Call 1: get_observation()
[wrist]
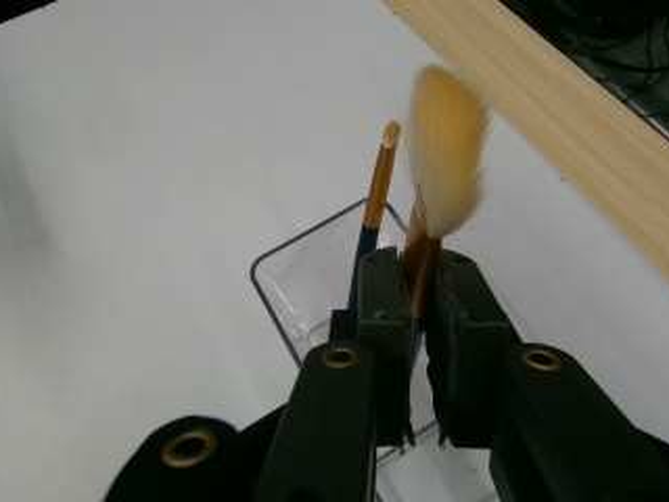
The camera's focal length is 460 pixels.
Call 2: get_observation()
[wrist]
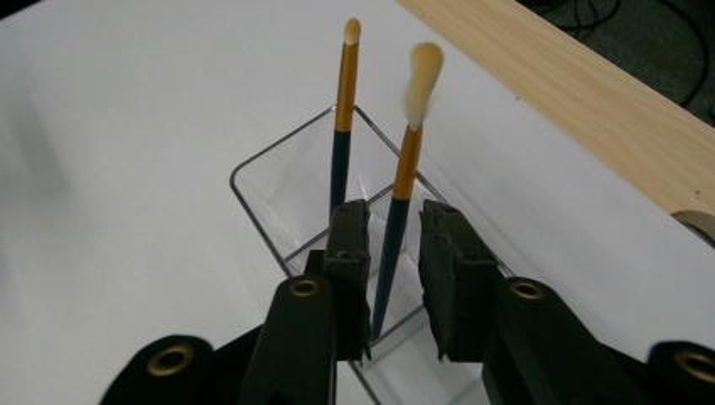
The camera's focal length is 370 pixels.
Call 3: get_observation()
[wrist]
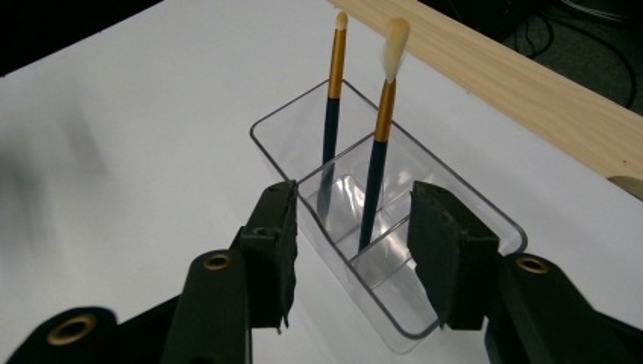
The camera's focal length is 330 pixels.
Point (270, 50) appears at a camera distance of 37.9 centimeters.
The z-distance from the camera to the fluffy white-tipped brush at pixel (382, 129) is 16.2 centimeters.
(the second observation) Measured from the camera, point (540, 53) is 32.6 centimeters away.
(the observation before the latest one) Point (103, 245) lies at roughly 26.1 centimeters from the camera.
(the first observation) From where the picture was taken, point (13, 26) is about 42.8 centimeters away.
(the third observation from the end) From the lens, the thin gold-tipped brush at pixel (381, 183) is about 17.1 centimeters away.
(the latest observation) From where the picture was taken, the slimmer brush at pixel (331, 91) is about 18.3 centimeters away.
